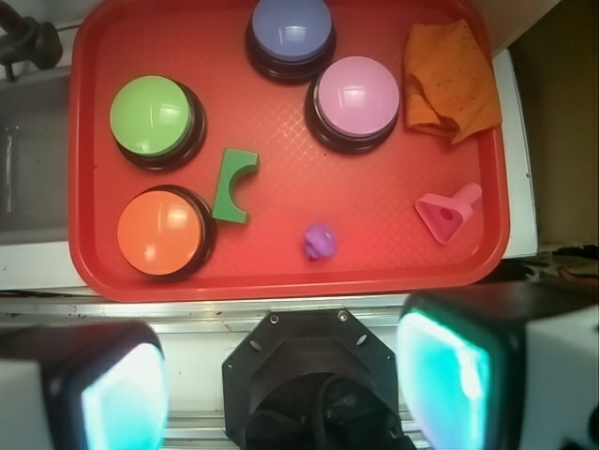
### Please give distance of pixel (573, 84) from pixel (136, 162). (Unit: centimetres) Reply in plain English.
From pixel (573, 84) to pixel (136, 162) it is 40.7 centimetres.

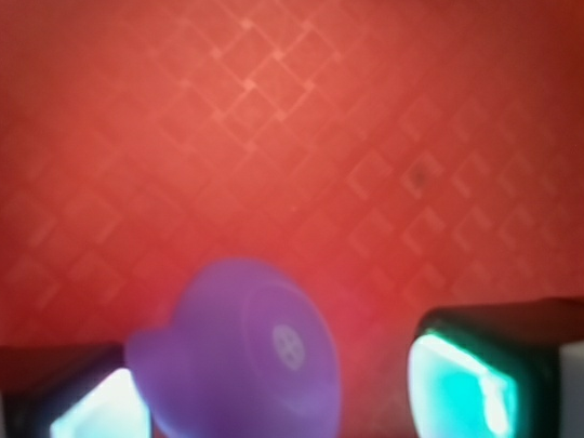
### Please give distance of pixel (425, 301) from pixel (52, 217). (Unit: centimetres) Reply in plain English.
From pixel (425, 301) to pixel (52, 217) it is 7.3 centimetres.

